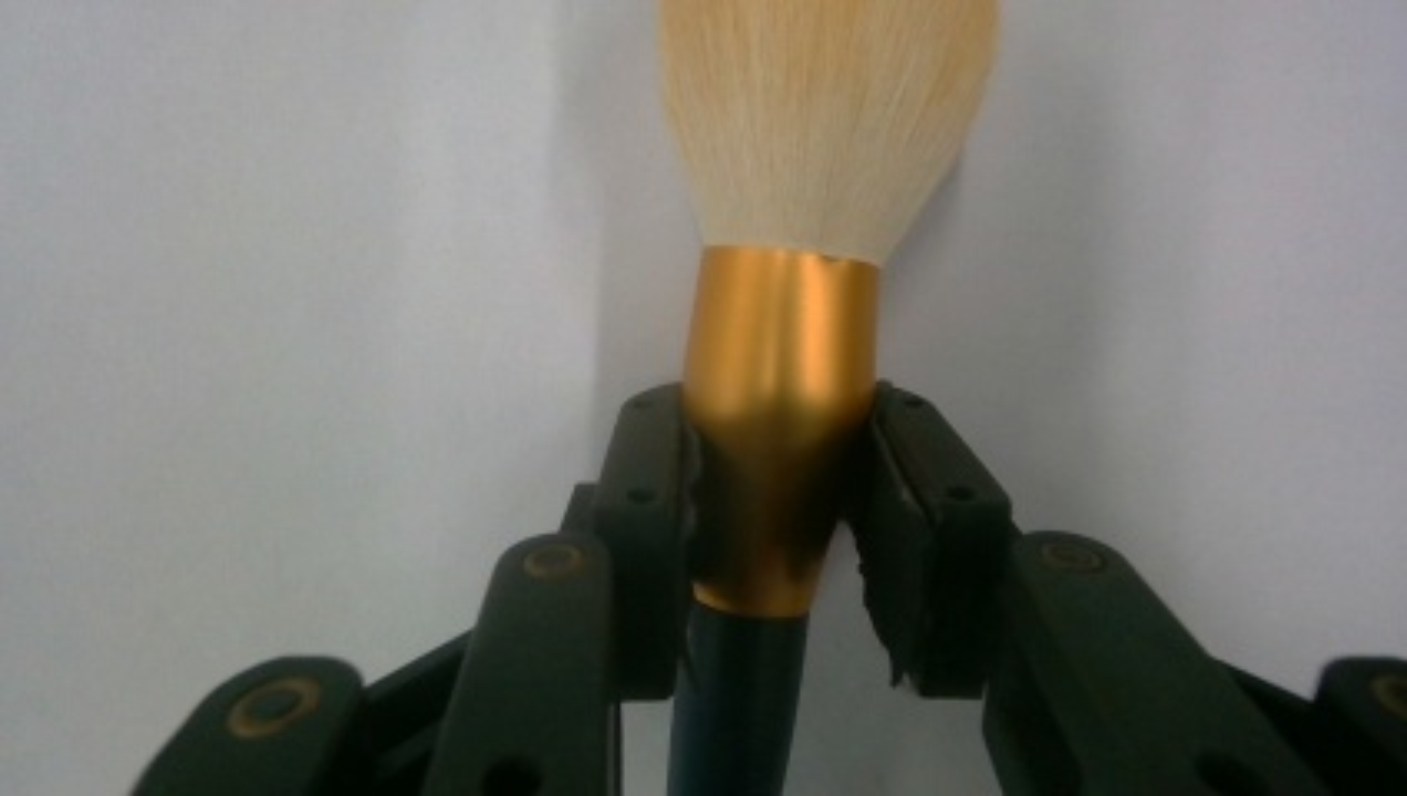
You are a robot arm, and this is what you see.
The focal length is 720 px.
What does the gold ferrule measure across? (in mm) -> Something like 18 millimetres.
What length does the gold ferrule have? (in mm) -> Somewhere around 41 millimetres.
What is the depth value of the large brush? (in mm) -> Somewhere near 70 millimetres.
